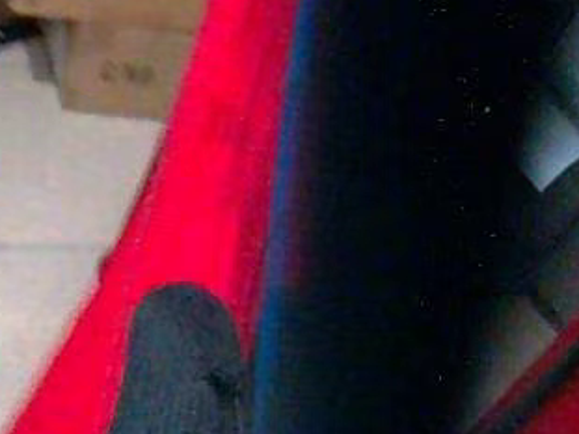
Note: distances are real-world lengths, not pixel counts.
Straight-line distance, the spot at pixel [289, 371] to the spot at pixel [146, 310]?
They're about 1.9cm apart.

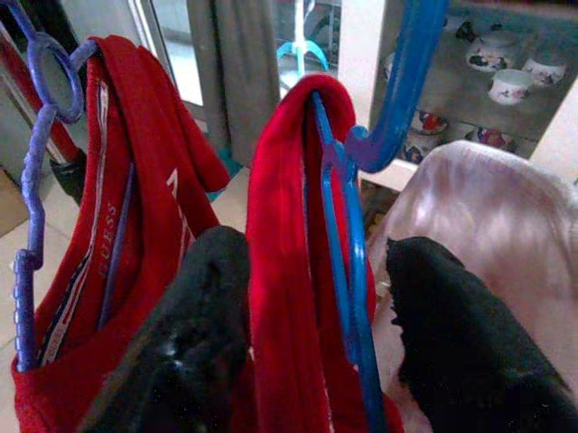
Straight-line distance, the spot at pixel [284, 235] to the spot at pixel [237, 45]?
They're about 89.2cm apart.

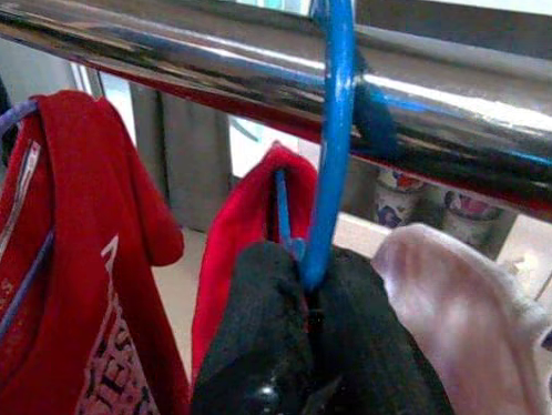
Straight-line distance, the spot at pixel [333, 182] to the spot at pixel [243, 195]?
They're about 9.9cm apart.

